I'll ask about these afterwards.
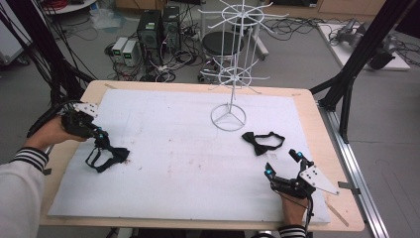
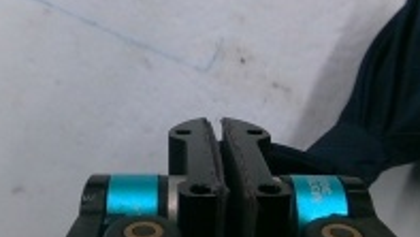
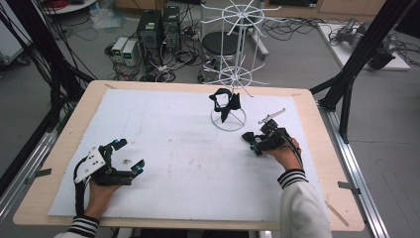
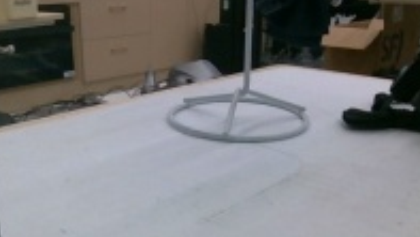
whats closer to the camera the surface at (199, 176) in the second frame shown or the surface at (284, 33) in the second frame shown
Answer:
Between the surface at (199, 176) in the second frame shown and the surface at (284, 33) in the second frame shown, the one that comes first in depth is the surface at (199, 176) in the second frame shown.
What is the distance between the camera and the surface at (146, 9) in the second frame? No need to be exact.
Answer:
In camera coordinates, the surface at (146, 9) in the second frame has a depth of 6 inches.
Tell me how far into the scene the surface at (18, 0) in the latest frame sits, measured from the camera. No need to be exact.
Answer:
The depth at the surface at (18, 0) in the latest frame is 59 inches.
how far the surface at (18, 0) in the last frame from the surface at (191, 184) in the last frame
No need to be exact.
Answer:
Going straight from the surface at (18, 0) in the last frame to the surface at (191, 184) in the last frame covers 56 inches.
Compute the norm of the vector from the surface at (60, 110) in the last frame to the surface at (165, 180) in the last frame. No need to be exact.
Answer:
Taking depth into account, the surface at (60, 110) in the last frame and the surface at (165, 180) in the last frame are 100 inches apart.
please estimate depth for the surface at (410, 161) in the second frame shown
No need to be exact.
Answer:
The camera sees the surface at (410, 161) in the second frame shown at a depth of 6 inches.
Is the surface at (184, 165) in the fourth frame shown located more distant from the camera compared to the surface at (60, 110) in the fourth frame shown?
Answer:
No
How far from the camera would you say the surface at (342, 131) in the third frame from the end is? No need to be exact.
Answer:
The surface at (342, 131) in the third frame from the end sits 6 inches from the camera.
